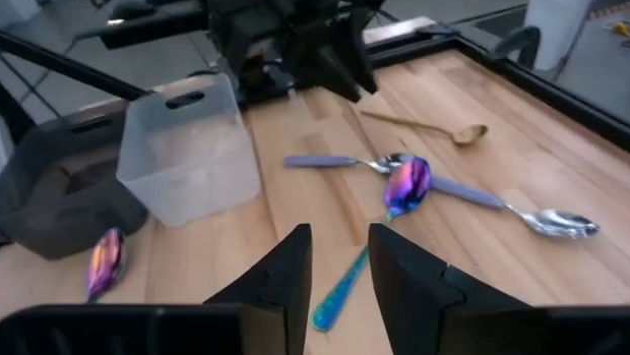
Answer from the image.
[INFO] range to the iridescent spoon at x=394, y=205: 345 millimetres
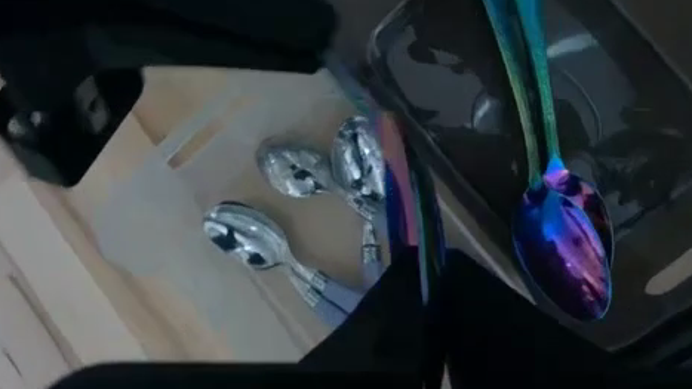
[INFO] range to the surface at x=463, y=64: 260 millimetres
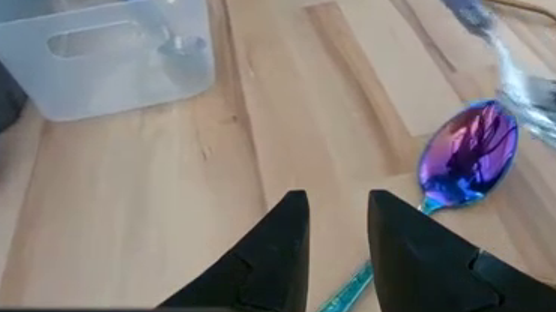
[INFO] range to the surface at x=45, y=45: 289 millimetres
